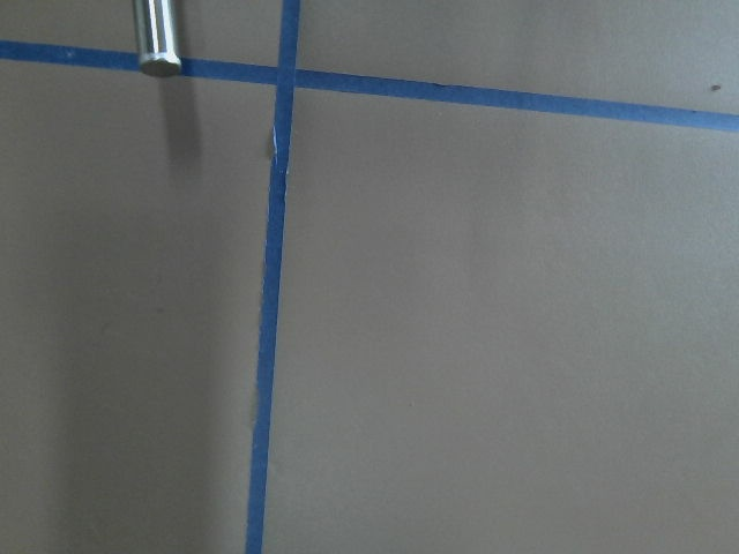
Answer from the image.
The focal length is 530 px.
What's the camera's distance to the spot at (185,283), in inches? Leave out the unit. 12.0
What is the distance between the camera and the spot at (298,57), in inches? Leave out the unit. 11.9
how far away is the spot at (644,395) from the camera in this shot
(in inches) Leave out the unit. 13.1
From the spot at (658,271), how far is the spot at (298,57), in inches? Leave out the unit. 9.9
dist the spot at (185,283) to the spot at (27,25), in inches? Leave out the unit. 6.4
How far does the spot at (644,395) sit from the spot at (612,76), in inches? Leave out the unit. 7.7
Are the camera and the spot at (612,76) separated by more than 6 inches? Answer yes or no. yes
